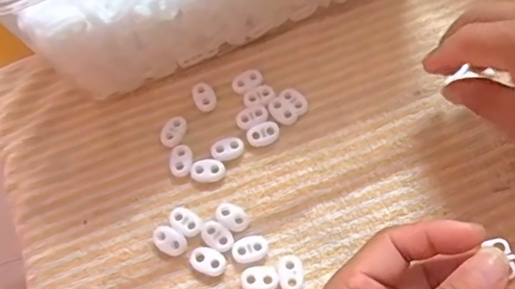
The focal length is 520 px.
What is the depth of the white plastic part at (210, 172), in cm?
34.3
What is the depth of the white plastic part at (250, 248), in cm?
31.9
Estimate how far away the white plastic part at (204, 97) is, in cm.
36.4
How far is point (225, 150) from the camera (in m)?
0.35
